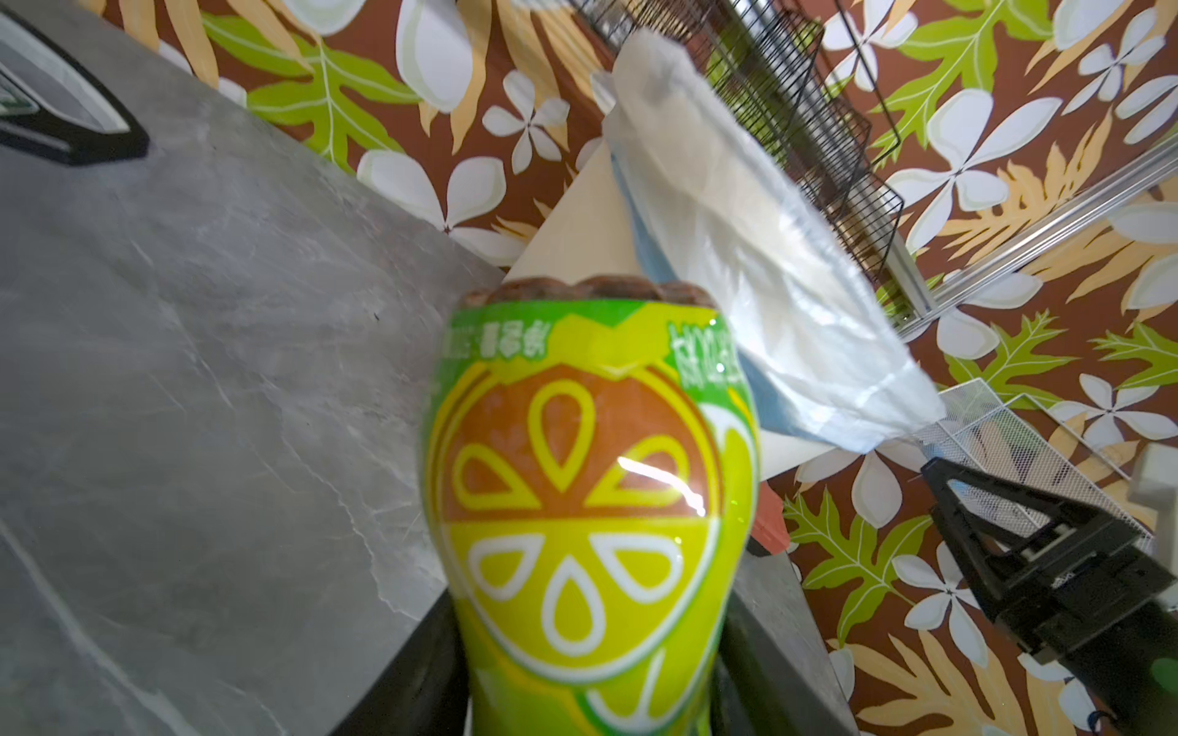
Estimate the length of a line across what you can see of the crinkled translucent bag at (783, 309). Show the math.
True span: about 23.1 cm
Opposite edges: (615, 89), (883, 440)
Apparent span = sqrt((883 - 615)^2 + (440 - 89)^2) = 442 px
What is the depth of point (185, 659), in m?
0.190
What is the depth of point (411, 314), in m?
0.406
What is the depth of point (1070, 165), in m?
0.590
